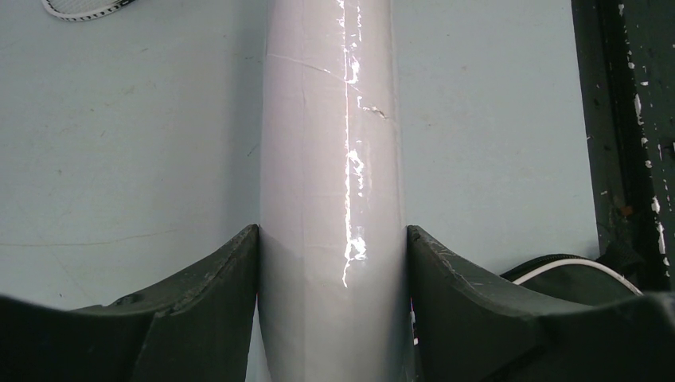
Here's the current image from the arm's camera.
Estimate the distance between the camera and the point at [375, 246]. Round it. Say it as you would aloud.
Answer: Twelve centimetres
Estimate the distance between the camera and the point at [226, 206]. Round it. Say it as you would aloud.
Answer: Thirty-one centimetres
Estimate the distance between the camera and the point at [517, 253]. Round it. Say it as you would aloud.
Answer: Twenty-five centimetres
